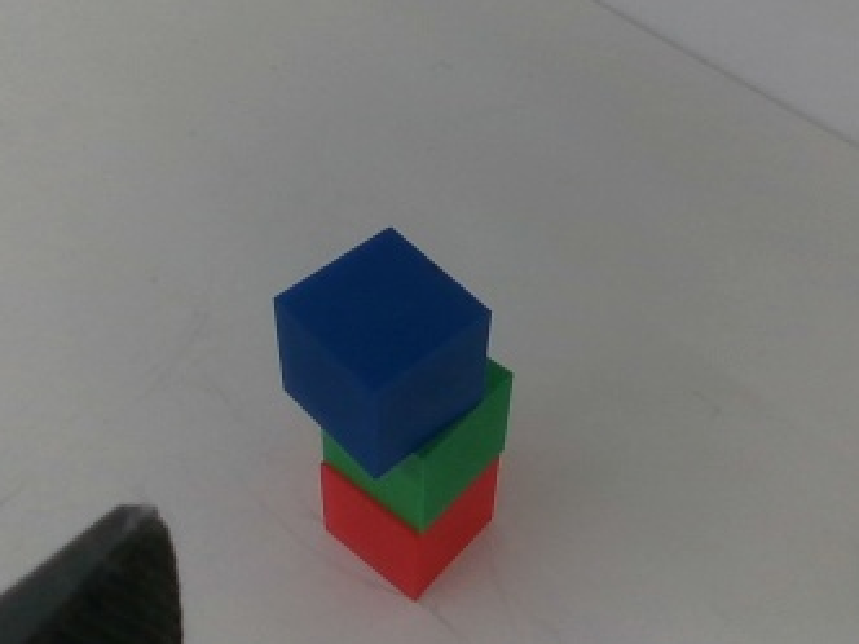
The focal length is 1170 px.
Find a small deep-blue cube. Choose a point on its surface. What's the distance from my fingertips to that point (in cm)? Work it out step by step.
Where the fingertips would meet: pixel (541, 583), depth ≈ 11.9 cm
Small deep-blue cube: pixel (381, 324), depth ≈ 38.6 cm
Forward = object depth − fingertip depth = 38.6 − 11.9 = 26.7 cm
Right of the fingertips ≈ -3.8 cm
Down from the fingertips ≈ -1.4 cm
Distance = √(forward² + right² + down²) = √(26.7² + (-3.8)² + (-1.4)²) = 27.0 cm
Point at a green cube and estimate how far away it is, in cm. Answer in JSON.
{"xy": [420, 484], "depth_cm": 41.0}
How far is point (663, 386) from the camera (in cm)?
53.7
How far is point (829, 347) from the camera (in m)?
0.559
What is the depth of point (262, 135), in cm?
62.6
